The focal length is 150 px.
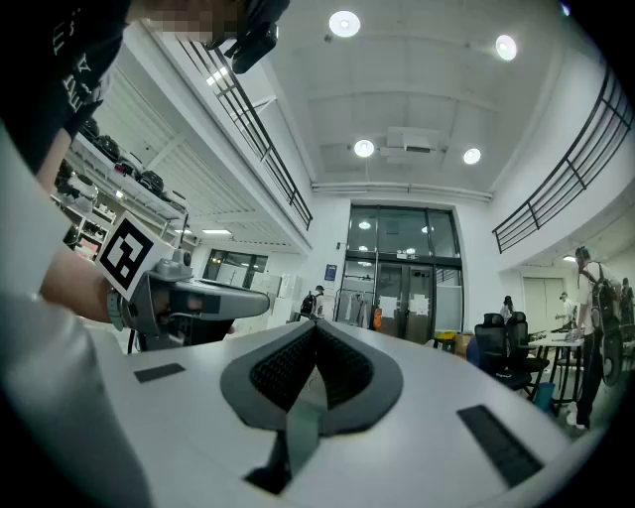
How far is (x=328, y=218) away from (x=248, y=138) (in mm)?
3326

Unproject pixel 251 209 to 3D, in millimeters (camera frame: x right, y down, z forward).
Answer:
(-1497, -890, 3161)

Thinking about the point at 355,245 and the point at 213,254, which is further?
the point at 213,254

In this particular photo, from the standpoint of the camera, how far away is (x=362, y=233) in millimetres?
4848

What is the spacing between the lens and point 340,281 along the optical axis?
13.437 feet

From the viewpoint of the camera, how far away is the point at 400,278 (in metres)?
3.956

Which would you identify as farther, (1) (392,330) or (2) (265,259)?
(2) (265,259)

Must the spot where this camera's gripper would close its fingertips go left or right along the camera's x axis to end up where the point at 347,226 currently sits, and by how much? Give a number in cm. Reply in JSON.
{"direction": "right", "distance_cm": 95.0}

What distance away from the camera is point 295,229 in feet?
12.323

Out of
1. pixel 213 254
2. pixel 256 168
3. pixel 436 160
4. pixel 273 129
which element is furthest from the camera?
pixel 213 254

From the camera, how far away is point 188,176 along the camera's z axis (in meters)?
2.239

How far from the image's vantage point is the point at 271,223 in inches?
121.38

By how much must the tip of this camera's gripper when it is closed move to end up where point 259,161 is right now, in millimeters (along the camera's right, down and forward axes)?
(-961, -1511, 2078)

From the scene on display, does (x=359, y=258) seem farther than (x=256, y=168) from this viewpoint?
Yes

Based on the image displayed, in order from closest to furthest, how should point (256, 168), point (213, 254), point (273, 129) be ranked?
point (256, 168) → point (273, 129) → point (213, 254)

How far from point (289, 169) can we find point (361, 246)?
124.07 inches

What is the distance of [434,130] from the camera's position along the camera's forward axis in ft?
9.119

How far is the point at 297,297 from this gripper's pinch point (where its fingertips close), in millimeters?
4230

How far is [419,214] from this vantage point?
180.15 inches

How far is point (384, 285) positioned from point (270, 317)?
3.253 meters

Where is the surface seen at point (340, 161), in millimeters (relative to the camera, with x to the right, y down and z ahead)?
(832, -3226, 5005)

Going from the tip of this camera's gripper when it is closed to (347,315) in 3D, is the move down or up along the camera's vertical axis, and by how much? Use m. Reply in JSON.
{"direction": "down", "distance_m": 1.553}

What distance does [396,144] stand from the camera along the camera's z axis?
347.1 cm

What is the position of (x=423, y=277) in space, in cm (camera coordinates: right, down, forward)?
(302.7, 80.8, 377.7)

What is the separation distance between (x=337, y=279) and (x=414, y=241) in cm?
273.7

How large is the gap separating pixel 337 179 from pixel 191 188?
4.747m

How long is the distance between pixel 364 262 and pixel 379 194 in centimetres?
240.9
